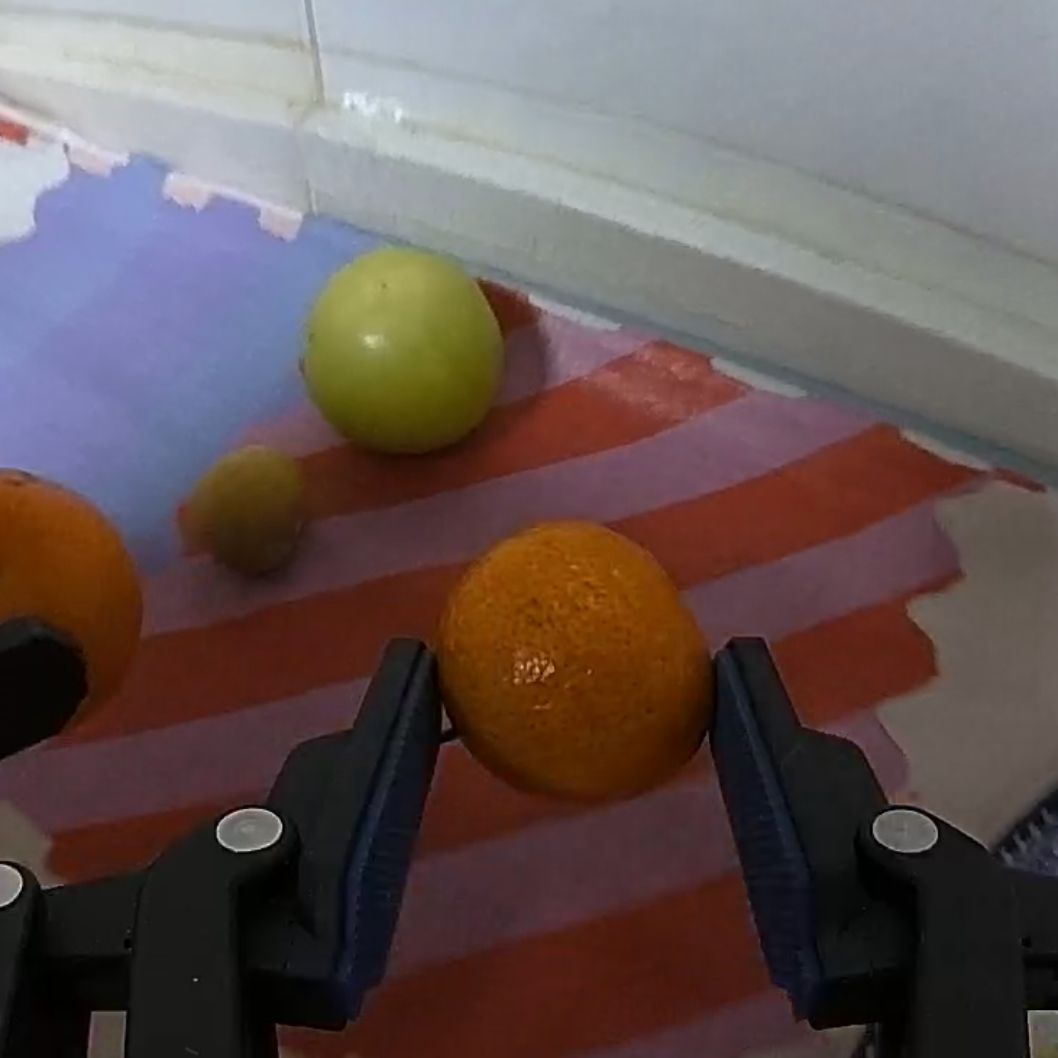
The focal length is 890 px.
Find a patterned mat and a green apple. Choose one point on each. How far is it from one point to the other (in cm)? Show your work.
Patterned mat: at (562, 902), depth ≈ 15.3 cm
Green apple: at (403, 350), depth ≈ 19.5 cm
Gap in the image plane ≈ 11.3 cm
Depth gap = 19.5 - 15.3 = 4.2 cm
Distance = sqrt(gap in the image plane^2 + depth gap^2) = sqrt(11.3^2 + 4.2^2) = 12.1 cm
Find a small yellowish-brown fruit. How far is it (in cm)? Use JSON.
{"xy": [249, 507], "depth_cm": 18.4}
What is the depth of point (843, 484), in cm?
21.0
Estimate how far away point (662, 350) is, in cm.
22.8
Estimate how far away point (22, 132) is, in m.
0.289
